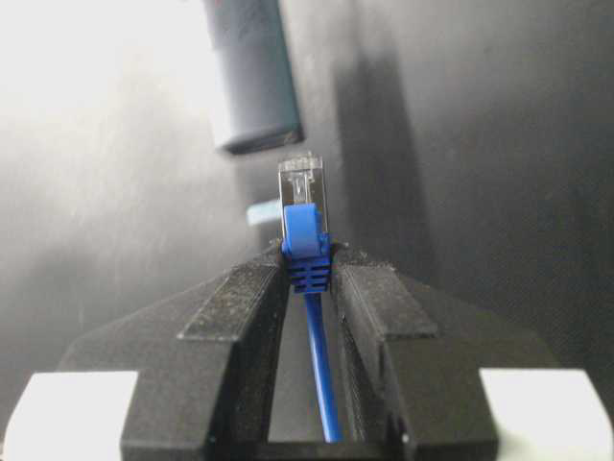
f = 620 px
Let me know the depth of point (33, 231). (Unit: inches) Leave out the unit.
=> 10.1
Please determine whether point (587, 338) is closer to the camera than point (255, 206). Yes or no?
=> Yes.
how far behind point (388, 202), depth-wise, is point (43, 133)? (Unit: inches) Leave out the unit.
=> 1.5
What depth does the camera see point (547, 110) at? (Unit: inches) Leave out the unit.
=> 8.8
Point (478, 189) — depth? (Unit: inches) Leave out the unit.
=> 8.8
